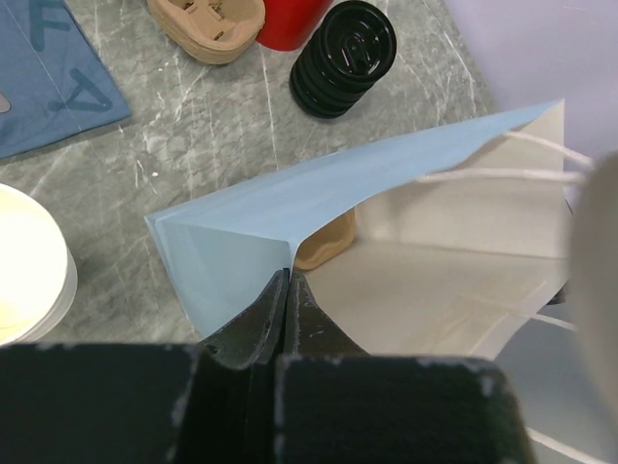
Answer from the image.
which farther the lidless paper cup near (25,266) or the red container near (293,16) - the red container
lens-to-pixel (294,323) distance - 0.092 metres
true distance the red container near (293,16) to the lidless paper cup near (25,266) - 0.372 metres
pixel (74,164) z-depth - 0.362 metres
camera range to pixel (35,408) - 0.030 metres
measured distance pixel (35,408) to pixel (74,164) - 0.397 metres
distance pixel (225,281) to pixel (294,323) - 0.118 metres
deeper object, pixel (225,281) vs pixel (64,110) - pixel (64,110)
